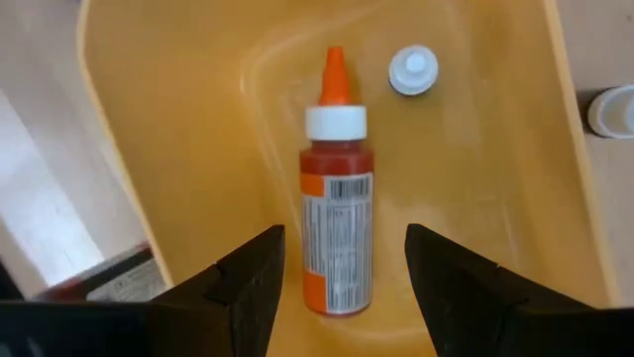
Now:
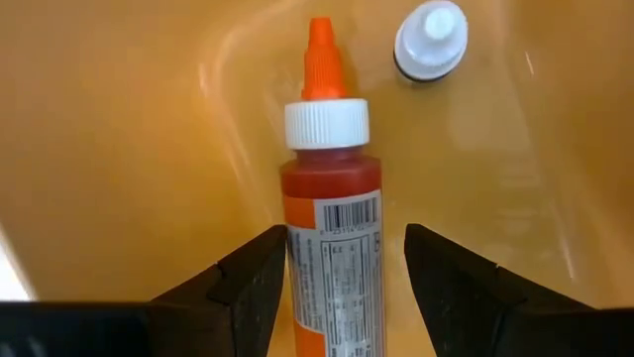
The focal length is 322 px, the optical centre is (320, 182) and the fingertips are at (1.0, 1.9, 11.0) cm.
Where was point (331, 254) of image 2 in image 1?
[334, 216]
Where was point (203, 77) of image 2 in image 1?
[242, 85]
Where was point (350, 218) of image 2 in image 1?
[349, 191]
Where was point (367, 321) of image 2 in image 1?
[357, 269]
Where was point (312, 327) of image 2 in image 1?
[317, 271]
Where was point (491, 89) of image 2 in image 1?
[457, 104]
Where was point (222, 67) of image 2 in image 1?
[257, 78]
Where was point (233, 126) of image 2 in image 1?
[264, 122]
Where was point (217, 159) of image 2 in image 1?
[249, 144]
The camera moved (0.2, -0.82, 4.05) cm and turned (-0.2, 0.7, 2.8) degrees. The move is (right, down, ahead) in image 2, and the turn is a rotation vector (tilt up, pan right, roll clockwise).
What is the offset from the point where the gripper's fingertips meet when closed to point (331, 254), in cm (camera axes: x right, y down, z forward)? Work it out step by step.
Same point in image 1: (334, 216)
Lens distortion: small
Corrected for the turn = (334, 216) rotated by (0.2, -0.7, -2.8) degrees = (332, 214)
Disparity in y = 214 − 254 = -40 px
Pixels from centre = 214 − 182 = 32 px
Depth = (focal length × move down − pixels from centre × move ahead) ÷ disparity = (322 × (-0.82) − 32 × 4.05) ÷ (-40) = (-264.04 − 129.6) ÷ (-40) = -393.64 ÷ (-40) = 9.8 cm
Right of the camera = (x − centre x) × depth ÷ focal length = (331 − 320) × 9.8 ÷ 322 = 0.3 cm
Down from the camera = (y − centre y) × depth ÷ focal length = (254 − 182) × 9.8 ÷ 322 = 2.2 cm
Offset = (right, down, depth) − fingertips = (0.3, 2.2, 9.8) − (1.0, 1.9, 11.0) = (-0.7, 0.3, -1.2) cm
Would closing now pinch that exact spot? yes
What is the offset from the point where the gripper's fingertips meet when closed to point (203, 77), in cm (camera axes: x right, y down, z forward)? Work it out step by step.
Same point in image 1: (242, 85)
Lens distortion: small
Corrected for the turn = (242, 85) rotated by (0.2, -0.7, -2.8) degrees = (233, 88)
Disparity in x = 233 − 203 = 30 px
Pixels from centre = 233 − 320 = -87 px
Depth = (focal length × move right − pixels from centre × move ahead) ÷ disparity = (322 × 0.2 − (-87) × 4.05) ÷ 30 = (64.4 − (-352.35)) ÷ 30 = 416.75 ÷ 30 = 13.9 cm
Right of the camera = (x − centre x) × depth ÷ focal length = (203 − 320) × 13.9 ÷ 322 = -5.1 cm
Down from the camera = (y − centre y) × depth ÷ focal length = (77 − 182) × 13.9 ÷ 322 = -4.5 cm
Offset = (right, down, depth) − fingertips = (-5.1, -4.5, 13.9) − (1.0, 1.9, 11.0) = (-6.1, -6.4, 2.9) cm
Would closing now pinch that exact spot? no
